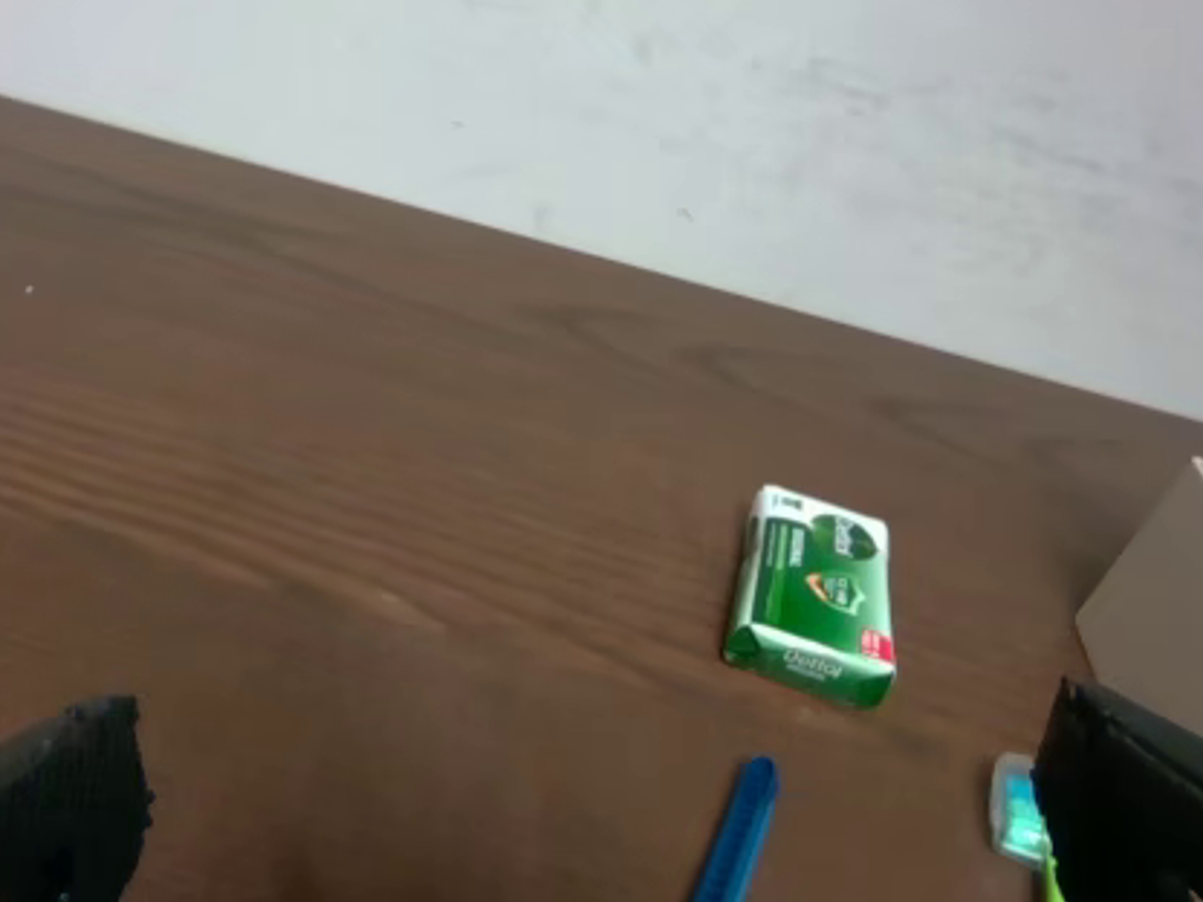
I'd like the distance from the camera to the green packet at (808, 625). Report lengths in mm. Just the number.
331

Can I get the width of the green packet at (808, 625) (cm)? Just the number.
5.6

